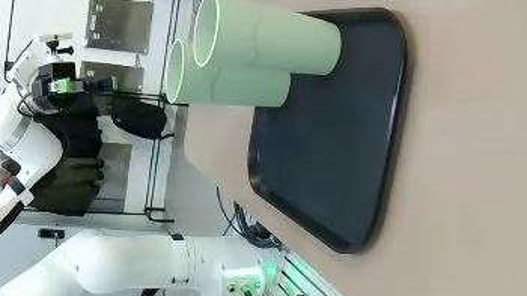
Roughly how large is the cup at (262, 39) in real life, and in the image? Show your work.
Real size ≈ 17.4 cm
Edges: (194, 25), (338, 56)
Size in the image = √((338 − 194)² + (56 − 25)²) = 147 px
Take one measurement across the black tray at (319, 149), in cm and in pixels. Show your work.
Real size ≈ 26.5 cm
Edges: (307, 229), (348, 9)
Size in the image = √((348 − 307)² + (229 − 9)²) = 224 px
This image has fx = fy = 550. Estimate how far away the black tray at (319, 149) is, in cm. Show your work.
Distance from the camera = focal length × real size / size in the image = 550 × 26.5 / 224 = 65.1 cm
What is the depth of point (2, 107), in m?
1.040
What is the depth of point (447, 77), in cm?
44.2
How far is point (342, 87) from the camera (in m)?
0.608
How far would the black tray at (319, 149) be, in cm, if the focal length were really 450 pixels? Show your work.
Distance from the camera = focal length × real size / size in the image = 450 × 26.5 / 224 = 53.2 cm
